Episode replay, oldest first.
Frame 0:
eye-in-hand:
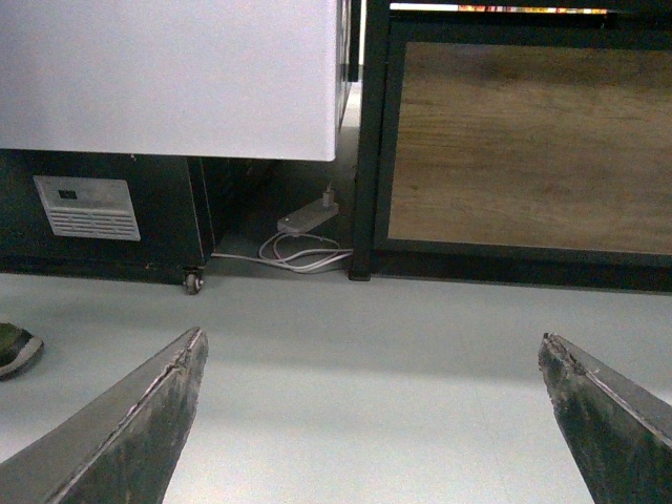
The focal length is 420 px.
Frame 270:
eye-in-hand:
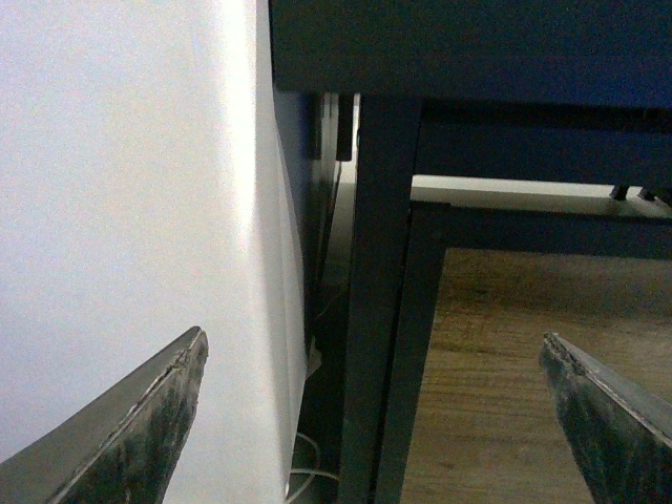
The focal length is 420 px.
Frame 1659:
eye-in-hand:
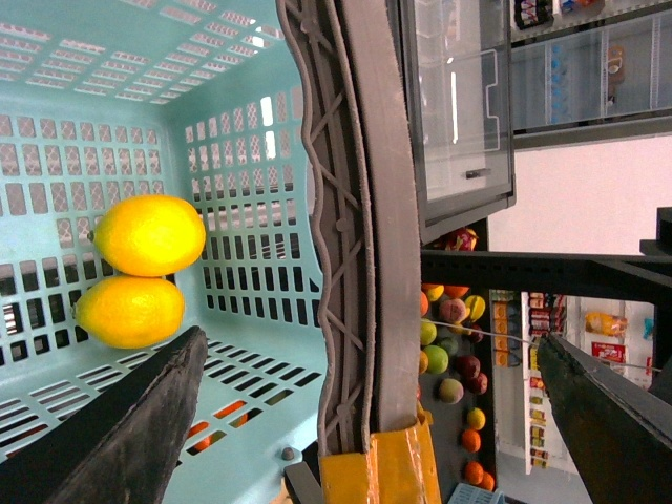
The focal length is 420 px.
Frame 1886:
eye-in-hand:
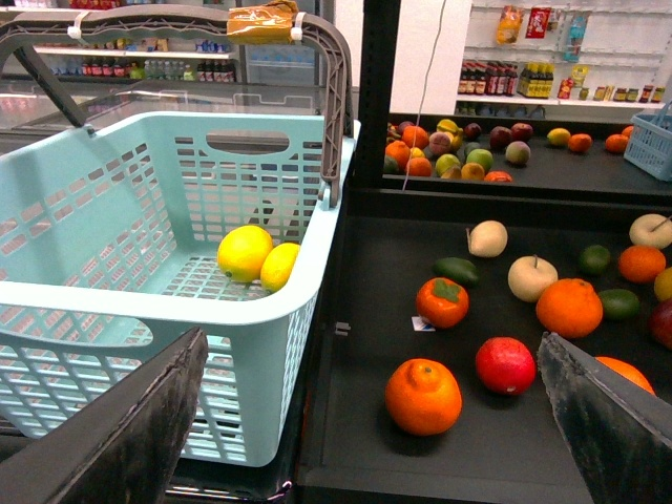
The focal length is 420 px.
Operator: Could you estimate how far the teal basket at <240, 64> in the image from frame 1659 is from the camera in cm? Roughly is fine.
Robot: 32 cm
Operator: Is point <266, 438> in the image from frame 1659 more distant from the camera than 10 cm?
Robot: Yes
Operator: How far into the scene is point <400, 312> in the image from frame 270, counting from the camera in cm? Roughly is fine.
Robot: 36 cm
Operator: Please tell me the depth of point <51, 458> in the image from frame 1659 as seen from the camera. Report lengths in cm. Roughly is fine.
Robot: 6 cm
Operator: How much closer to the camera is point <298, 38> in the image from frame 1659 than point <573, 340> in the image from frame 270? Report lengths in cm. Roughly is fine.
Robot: 28 cm
